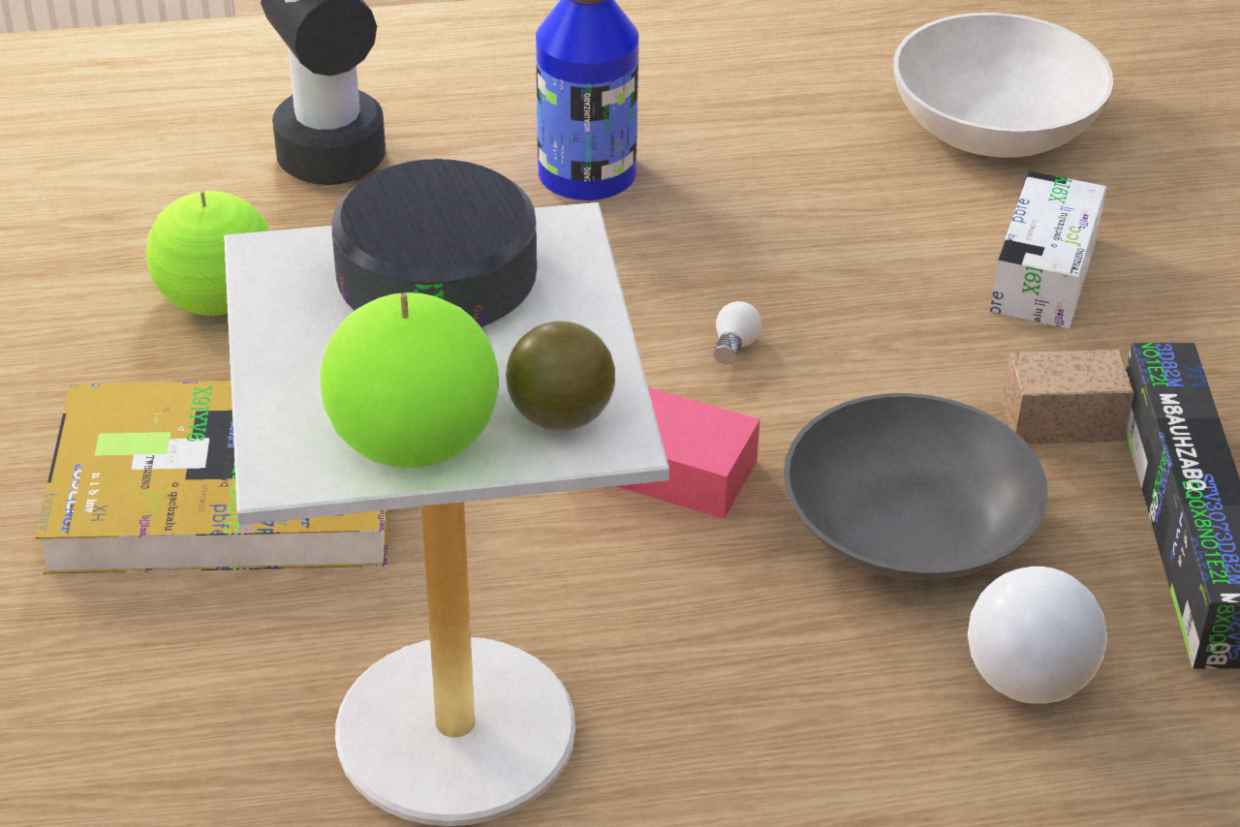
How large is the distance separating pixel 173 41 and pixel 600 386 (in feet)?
2.609

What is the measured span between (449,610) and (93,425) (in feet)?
0.976

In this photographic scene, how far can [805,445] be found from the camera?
1.181 metres

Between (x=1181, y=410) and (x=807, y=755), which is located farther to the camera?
(x=1181, y=410)

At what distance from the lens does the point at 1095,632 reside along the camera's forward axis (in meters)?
1.048

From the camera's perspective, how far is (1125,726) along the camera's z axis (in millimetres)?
1072

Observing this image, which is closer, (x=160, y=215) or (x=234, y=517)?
(x=234, y=517)

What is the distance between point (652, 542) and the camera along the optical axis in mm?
1164

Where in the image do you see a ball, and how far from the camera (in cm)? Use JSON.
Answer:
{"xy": [560, 376], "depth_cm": 83.3}

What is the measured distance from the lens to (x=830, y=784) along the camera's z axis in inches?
41.06

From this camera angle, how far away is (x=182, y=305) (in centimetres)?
127.9

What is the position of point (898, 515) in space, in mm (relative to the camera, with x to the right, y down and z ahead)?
(149, 55, 1176)

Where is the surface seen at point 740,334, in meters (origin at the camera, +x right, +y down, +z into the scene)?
(0.070, -0.046, 1.266)

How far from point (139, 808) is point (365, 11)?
21.05 inches

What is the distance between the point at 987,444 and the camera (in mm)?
1192

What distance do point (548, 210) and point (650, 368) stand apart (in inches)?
12.20

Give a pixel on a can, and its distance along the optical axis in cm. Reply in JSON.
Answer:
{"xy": [437, 237], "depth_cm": 89.8}

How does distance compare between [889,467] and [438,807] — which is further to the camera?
[889,467]

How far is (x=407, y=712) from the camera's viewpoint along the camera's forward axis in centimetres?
106.4
